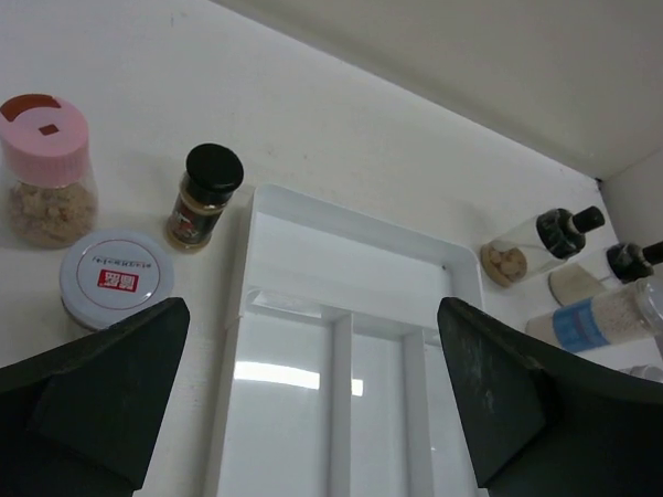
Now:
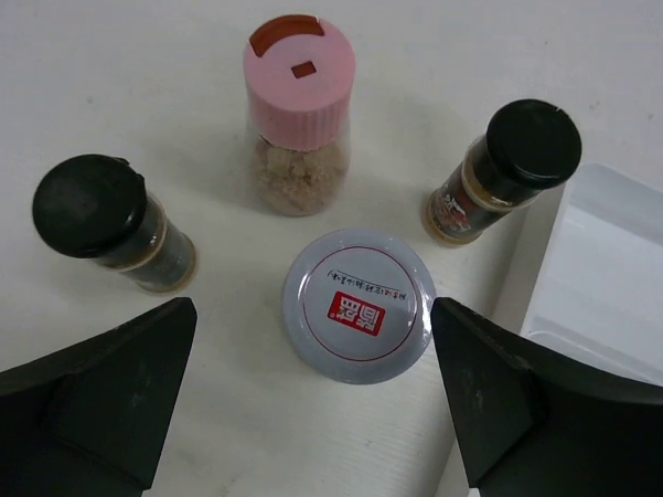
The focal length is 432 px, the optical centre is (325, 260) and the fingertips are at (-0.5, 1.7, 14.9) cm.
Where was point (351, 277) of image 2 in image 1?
[110, 259]
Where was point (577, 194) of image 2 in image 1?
[264, 205]
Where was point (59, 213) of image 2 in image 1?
out of view
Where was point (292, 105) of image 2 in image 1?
[43, 152]
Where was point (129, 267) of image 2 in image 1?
out of view
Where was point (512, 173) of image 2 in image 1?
[208, 187]
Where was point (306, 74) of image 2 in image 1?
[51, 133]
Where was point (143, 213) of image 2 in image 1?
out of view
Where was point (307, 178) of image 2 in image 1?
[62, 216]
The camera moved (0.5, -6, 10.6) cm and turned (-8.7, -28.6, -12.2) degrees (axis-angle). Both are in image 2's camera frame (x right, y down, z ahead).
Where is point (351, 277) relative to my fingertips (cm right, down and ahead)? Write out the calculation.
Match in image 1: (110, 259)
Lens distortion: small
With the camera's turn undone = (110, 259) rotated by (8.7, 28.6, 12.2) degrees = (350, 176)
Shift in y = 176 - 277 = -101 px
Pixels from centre = 176 - 260 = -84 px
Depth = (focal length * move down - pixels from centre * move ahead) / shift = (432 * (-6) - (-84) * 10.6) / (-101) = (-2592 - (-890.4)) / (-101) = -1701.6 / (-101) = 16.8 cm
Right of the camera = (x - centre x) * depth / focal length = (351 - 325) * 16.8 / 432 = 1.0 cm
Down from the camera = (y - centre y) * depth / focal length = (277 - 260) * 16.8 / 432 = 0.7 cm
Offset = (right, down, depth) - fingertips = (1.0, 0.7, 16.8) - (-0.5, 1.7, 14.9) = (1.5, -1.0, 1.9) cm
Would the fingertips close on that exact spot? no
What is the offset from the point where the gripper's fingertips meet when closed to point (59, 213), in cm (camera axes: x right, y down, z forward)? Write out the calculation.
Match in image 1: out of view, so can't triangulate
Depth by eye: about 15.5 cm
Right of the camera: about -9.7 cm
Down from the camera: about -1.7 cm
Offset = (right, down, depth) - fingertips = (-9.7, -1.7, 15.5) - (-0.5, 1.7, 14.9) = (-9.2, -3.4, 0.6) cm
Would the fingertips close on that exact spot? no
